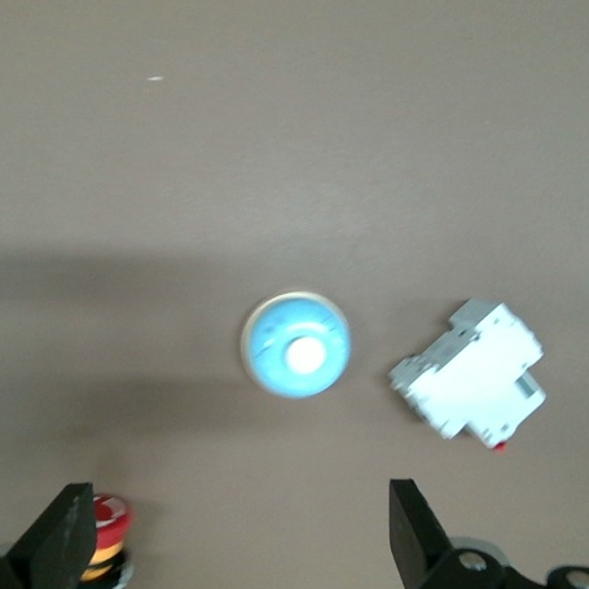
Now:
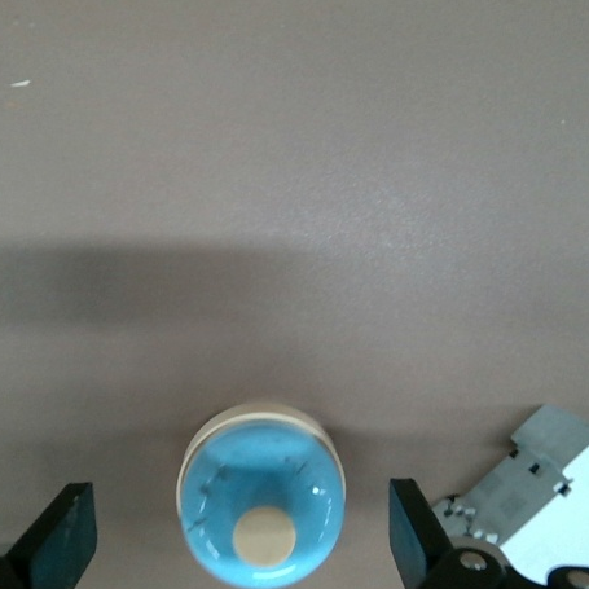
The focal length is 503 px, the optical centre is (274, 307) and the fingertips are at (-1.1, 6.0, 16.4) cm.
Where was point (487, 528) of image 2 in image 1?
[432, 364]
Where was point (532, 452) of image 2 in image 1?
[461, 324]
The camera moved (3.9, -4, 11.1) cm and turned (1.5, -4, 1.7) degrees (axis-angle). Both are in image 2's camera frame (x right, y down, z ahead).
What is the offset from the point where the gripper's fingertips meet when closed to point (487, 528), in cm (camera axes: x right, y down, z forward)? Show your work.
Match in image 1: (432, 364)
Lens distortion: small
Without the rotation = (432, 364) rotated by (-1.5, 4, -1.7) degrees = (474, 374)
Parallax in y = 374 - 528 = -154 px
Pixels from centre = 374 - 307 = 67 px
Depth = (focal length * move down - pixels from centre * move ahead) / parallax = (503 * (-4) - 67 * 11.1) / (-154) = (-2012 - 743.7) / (-154) = -2755.7 / (-154) = 17.9 cm
Right of the camera: about 7.7 cm
Down from the camera: about 8.0 cm
From the fingertips = (right, down, depth) - fingertips = (7.7, 8.0, 17.9) - (-1.1, 6.0, 16.4) = (8.8, 2.0, 1.5) cm
Would closing now pinch that exact spot? no
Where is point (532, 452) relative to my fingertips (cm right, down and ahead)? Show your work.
Match in image 1: (461, 324)
Lens distortion: small
Without the rotation = (461, 324) rotated by (-1.5, 4, -1.7) degrees = (503, 332)
Parallax in y = 332 - 452 = -120 px
Pixels from centre = 332 - 307 = 25 px
Depth = (focal length * move down - pixels from centre * move ahead) / parallax = (503 * (-4) - 25 * 11.1) / (-120) = (-2012 - 277.5) / (-120) = -2289.5 / (-120) = 19.1 cm
Right of the camera = (x - centre x) * depth / focal length = (532 - 274) * 19.1 / 503 = 9.8 cm
Down from the camera = (y - centre y) * depth / focal length = (452 - 307) * 19.1 / 503 = 5.5 cm
From the fingertips = (right, down, depth) - fingertips = (9.8, 5.5, 19.1) - (-1.1, 6.0, 16.4) = (10.9, -0.5, 2.7) cm
Would closing now pinch that exact spot? no
